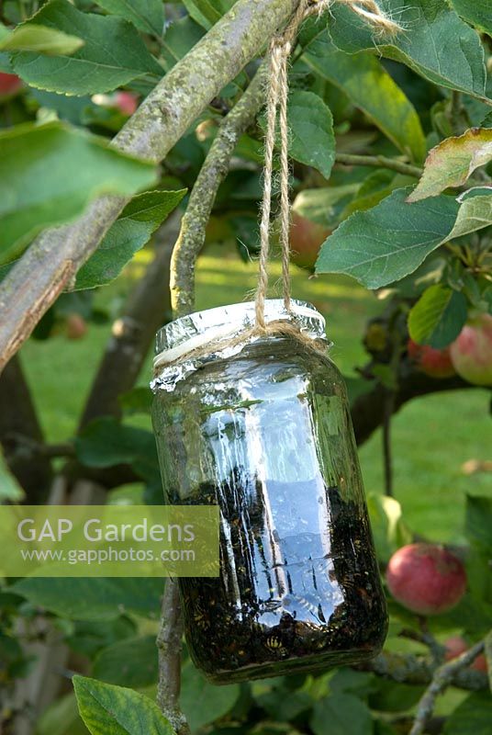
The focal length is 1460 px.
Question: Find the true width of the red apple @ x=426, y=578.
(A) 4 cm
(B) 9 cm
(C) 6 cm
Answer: (C)

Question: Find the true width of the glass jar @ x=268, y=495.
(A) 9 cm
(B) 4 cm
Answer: (A)

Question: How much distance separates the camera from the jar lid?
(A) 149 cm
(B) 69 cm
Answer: (B)

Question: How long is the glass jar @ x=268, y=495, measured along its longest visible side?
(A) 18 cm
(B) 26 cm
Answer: (A)

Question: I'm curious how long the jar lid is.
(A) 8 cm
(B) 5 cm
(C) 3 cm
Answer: (A)

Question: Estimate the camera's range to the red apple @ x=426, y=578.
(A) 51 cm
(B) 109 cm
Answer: (B)

